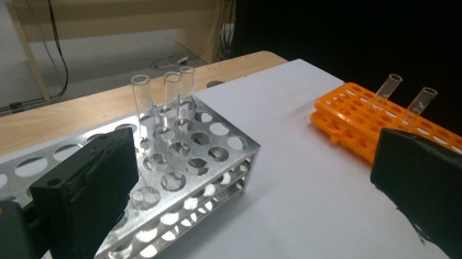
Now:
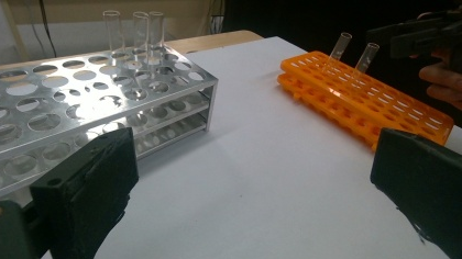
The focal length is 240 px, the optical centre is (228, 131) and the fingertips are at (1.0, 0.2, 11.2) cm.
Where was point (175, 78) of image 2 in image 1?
[213, 149]
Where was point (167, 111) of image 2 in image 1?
[205, 187]
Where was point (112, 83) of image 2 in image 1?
[146, 166]
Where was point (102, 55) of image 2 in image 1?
[131, 122]
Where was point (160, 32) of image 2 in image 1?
[189, 86]
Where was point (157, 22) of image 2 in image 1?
[188, 78]
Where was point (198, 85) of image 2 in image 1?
[240, 157]
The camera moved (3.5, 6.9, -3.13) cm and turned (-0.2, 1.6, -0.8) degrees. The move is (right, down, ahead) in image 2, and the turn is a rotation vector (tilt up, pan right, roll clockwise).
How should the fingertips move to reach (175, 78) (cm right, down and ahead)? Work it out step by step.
Match in image 1: (213, 149)
Lens distortion: small
With the camera's turn undone = (213, 149) rotated by (0.2, -1.6, 0.8) degrees = (206, 148)
Parallax in y = 148 - 78 = 70 px
Pixels from centre = 148 - 131 = 17 px
Depth = (focal length · move down - pixels from centre · move ahead) / parallax = (240 · 6.9 - 17 · (-3.13)) / 70 = (1656 - (-53.21)) / 70 = 1709.21 / 70 = 24.4 cm
Right of the camera = (x - centre x) · depth / focal length = (175 - 228) · 24.4 / 240 = -5.4 cm
Down from the camera = (y - centre y) · depth / focal length = (78 - 131) · 24.4 / 240 = -5.4 cm
Offset = (right, down, depth) - fingertips = (-5.4, -5.4, 24.4) - (1.0, 0.2, 11.2) = (-6.4, -5.6, 13.2) cm
Between the fingers? no
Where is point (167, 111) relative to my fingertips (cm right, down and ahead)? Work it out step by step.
Match in image 1: (205, 187)
Lens distortion: small
With the camera's turn undone = (205, 187) rotated by (0.2, -1.6, 0.8) degrees = (197, 186)
Parallax in y = 186 - 111 = 75 px
Pixels from centre = 186 - 131 = 55 px
Depth = (focal length · move down - pixels from centre · move ahead) / parallax = (240 · 6.9 - 55 · (-3.13)) / 75 = (1656 - (-172.15)) / 75 = 1828.15 / 75 = 24.4 cm
Right of the camera = (x - centre x) · depth / focal length = (167 - 228) · 24.4 / 240 = -6.2 cm
Down from the camera = (y - centre y) · depth / focal length = (111 - 131) · 24.4 / 240 = -2.0 cm
Offset = (right, down, depth) - fingertips = (-6.2, -2.0, 24.4) - (1.0, 0.2, 11.2) = (-7.2, -2.2, 13.2) cm
Between the fingers? no
